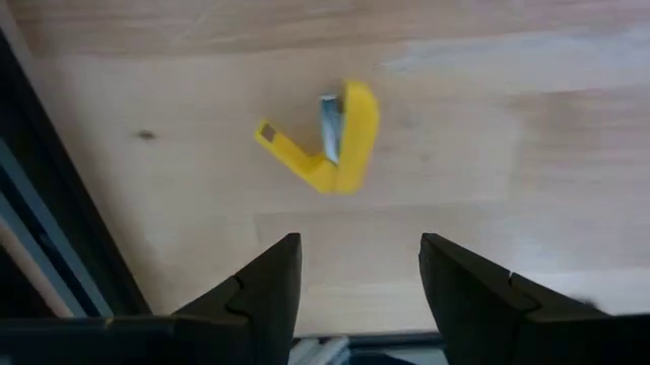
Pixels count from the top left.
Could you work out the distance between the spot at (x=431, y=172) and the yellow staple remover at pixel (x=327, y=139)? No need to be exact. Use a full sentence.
The actual distance between the spot at (x=431, y=172) and the yellow staple remover at pixel (x=327, y=139) is close to 5 centimeters.
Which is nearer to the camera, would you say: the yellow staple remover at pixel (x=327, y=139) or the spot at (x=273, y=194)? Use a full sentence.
Out of the yellow staple remover at pixel (x=327, y=139) and the spot at (x=273, y=194), closest to the camera is the yellow staple remover at pixel (x=327, y=139).
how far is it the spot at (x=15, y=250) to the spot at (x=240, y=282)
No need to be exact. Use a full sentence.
Between the spot at (x=15, y=250) and the spot at (x=240, y=282), the distance is 13 centimeters.
